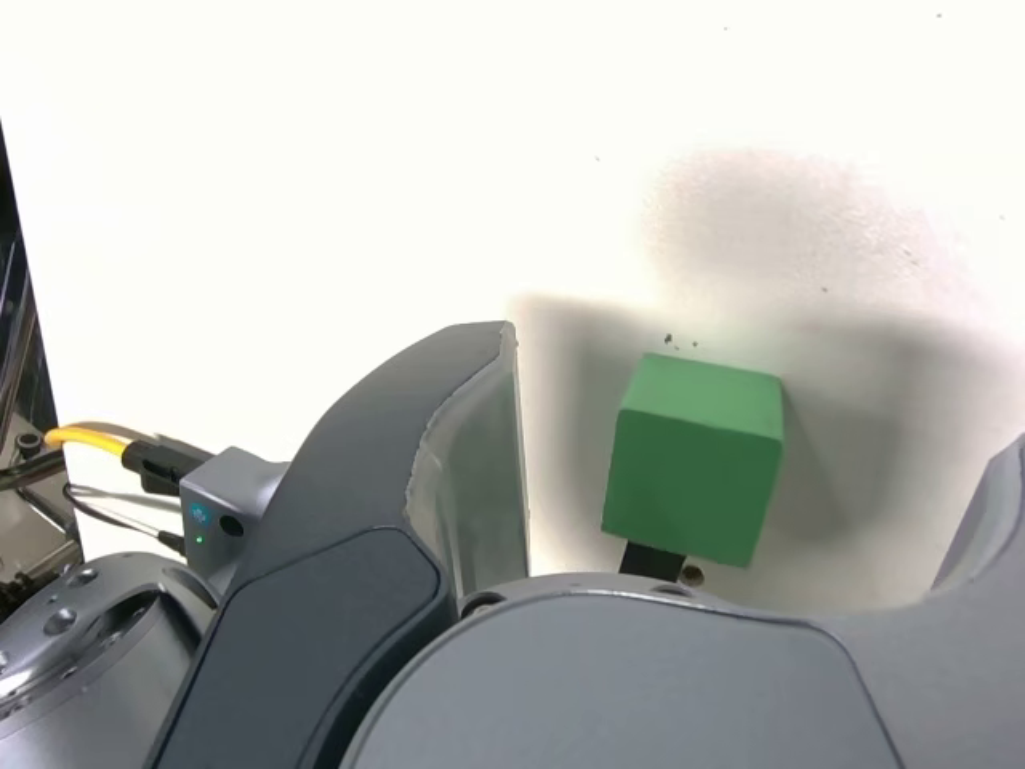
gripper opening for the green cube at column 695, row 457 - 39 mm
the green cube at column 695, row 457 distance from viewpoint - 151 mm
